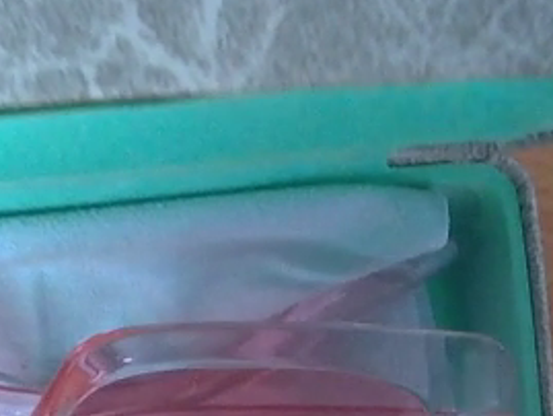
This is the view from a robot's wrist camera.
1. Please give distance of point (449, 274) from point (292, 287). In centimeters, please. Return JSON.
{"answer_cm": 2.5}
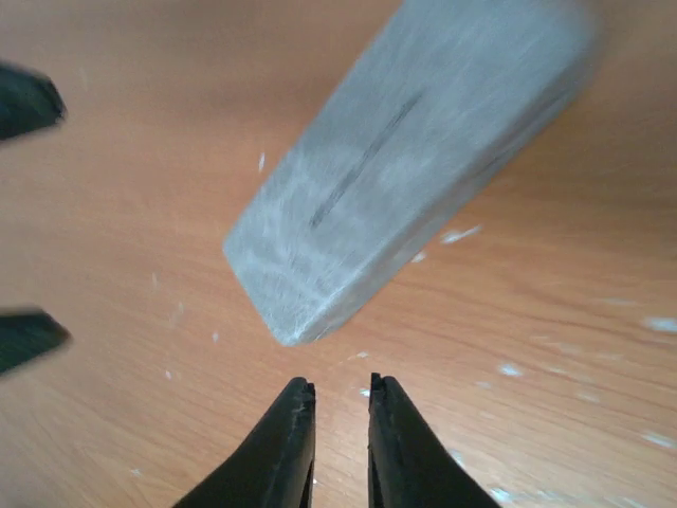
2. Please give distance of point (486, 47) from point (492, 101). In centimeters, please. Return JSON.
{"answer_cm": 1.8}
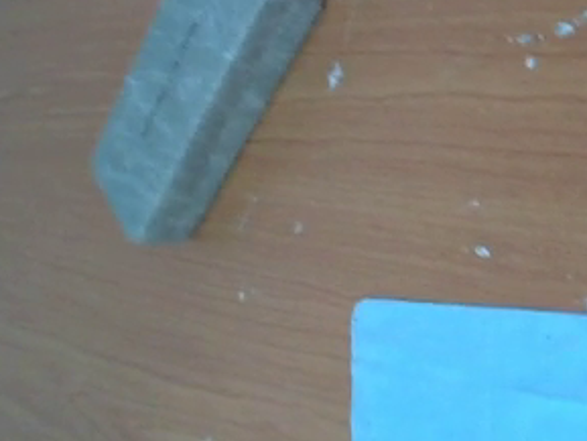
3. Please give distance of point (15, 316) from point (88, 273). In centimeters, please. Return JSON.
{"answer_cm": 11.6}
